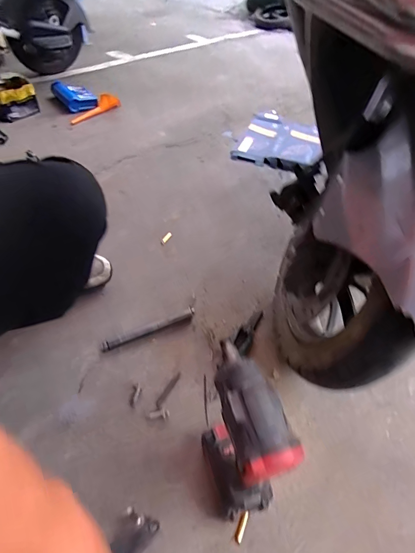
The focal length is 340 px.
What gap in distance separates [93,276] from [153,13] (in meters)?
2.35

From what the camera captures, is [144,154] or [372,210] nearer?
[372,210]

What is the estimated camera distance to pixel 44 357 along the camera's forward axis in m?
0.62

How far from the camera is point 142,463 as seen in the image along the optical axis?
0.53 metres

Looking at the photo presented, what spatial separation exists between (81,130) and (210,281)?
0.86m

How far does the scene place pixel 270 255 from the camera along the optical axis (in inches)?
34.18

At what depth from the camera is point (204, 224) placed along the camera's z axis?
0.93 m

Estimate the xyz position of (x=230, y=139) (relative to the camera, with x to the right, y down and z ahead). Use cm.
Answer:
(8.6, -50.3, 125.3)

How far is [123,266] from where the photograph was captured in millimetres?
806

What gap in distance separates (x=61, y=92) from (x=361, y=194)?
52.98 inches

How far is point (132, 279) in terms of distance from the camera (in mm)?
780

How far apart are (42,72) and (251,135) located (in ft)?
3.20

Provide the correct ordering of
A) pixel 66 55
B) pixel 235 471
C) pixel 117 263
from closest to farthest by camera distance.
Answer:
1. pixel 235 471
2. pixel 117 263
3. pixel 66 55

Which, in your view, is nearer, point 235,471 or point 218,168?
point 235,471

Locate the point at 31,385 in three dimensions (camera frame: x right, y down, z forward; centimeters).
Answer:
(-30.2, 18.7, 58.8)

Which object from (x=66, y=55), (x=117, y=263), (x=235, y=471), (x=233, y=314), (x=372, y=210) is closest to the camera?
(x=372, y=210)

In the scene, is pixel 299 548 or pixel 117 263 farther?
pixel 117 263

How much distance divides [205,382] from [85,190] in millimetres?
400

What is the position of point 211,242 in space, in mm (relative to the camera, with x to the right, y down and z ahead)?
(11, -89, 903)

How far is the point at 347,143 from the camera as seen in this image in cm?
45.7

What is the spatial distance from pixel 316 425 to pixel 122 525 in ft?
1.09

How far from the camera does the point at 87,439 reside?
1.798 feet

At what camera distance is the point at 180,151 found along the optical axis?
1.15 metres
